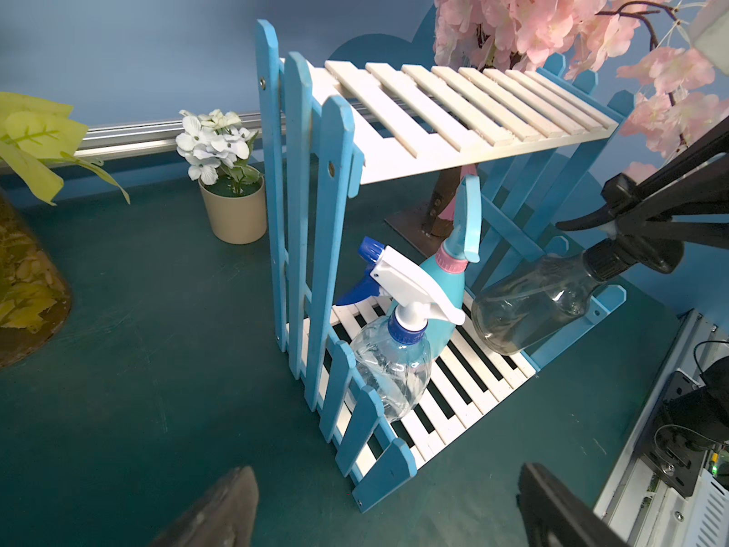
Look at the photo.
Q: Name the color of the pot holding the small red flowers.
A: Beige, but the flowers are white and pale blue.
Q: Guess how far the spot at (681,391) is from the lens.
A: 400 millimetres
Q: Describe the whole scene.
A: A small blue and white slatted rack stands on a dark green surface with spray bottles on its lower shelf, and a black gripper at the right is holding a dark translucent bottle by its top. A small potted plant with pale flowers sits behind the rack to the left, with yellow-green leaves at the far left. Pink blossoms hang at the upper right in front of a blue wall.
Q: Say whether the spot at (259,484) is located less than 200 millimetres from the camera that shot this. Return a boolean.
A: False
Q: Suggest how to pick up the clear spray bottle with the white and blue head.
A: Reach in through the open side of the rack and grip the bottle gently around its neck, keeping clear of the trigger and the neighboring bottles.
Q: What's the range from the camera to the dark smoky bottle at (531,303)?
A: 305 millimetres
